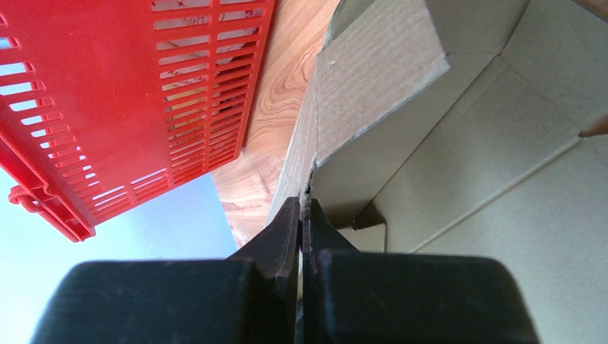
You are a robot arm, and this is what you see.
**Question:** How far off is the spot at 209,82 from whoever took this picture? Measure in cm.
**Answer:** About 29.3 centimeters from the camera.

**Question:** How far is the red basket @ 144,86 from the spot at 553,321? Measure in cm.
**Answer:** About 31.3 centimeters.

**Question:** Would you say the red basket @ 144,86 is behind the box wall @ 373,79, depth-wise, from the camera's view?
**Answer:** yes

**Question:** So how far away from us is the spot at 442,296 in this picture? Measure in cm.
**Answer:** About 3.1 centimeters from the camera.

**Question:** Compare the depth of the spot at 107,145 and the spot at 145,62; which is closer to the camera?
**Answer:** The spot at 145,62 sits closer.

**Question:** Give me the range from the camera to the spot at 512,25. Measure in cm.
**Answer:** Looks like 13.2 centimeters.

